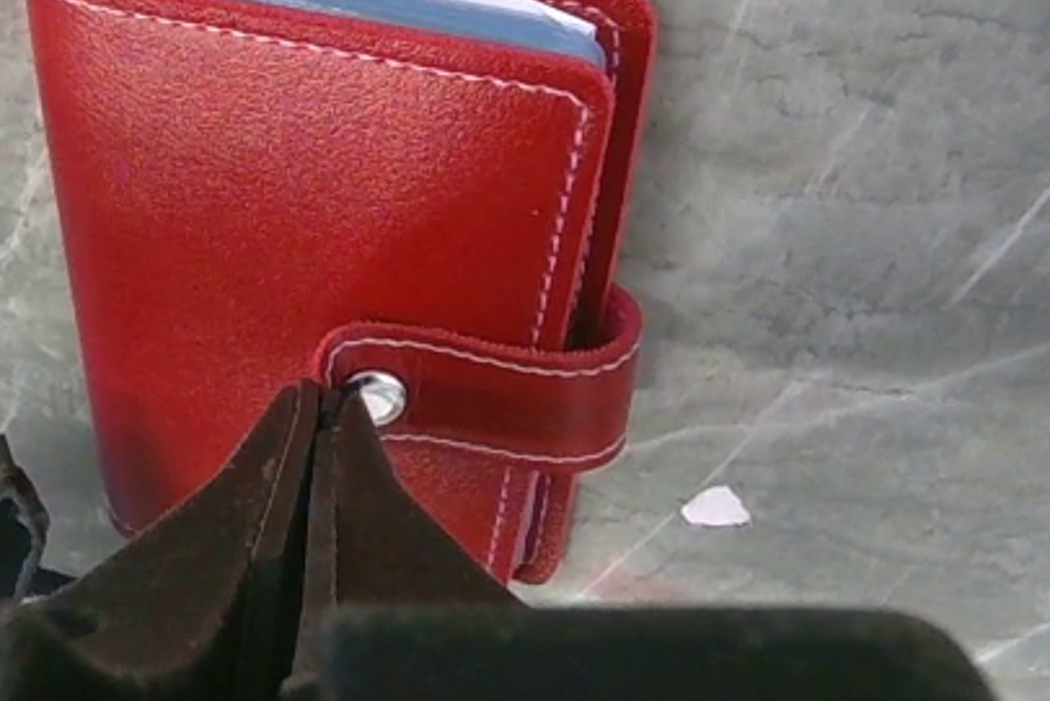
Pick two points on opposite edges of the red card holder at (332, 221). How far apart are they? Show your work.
Real span ~ 7.7 cm
Edge pixels: (61, 215), (623, 285)
Apparent span = sqrt((623 - 61)**2 + (285 - 215)**2) = 566 px
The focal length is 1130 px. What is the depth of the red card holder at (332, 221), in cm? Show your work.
Depth = focal length * real span / apparent span = 1130 * 7.7 / 566 = 15.4 cm
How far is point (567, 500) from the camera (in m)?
0.168
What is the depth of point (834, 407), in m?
0.153
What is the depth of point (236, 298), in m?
0.155
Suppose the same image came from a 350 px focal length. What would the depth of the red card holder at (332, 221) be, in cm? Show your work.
Depth = focal length * real span / apparent span = 350 * 7.7 / 566 = 4.8 cm
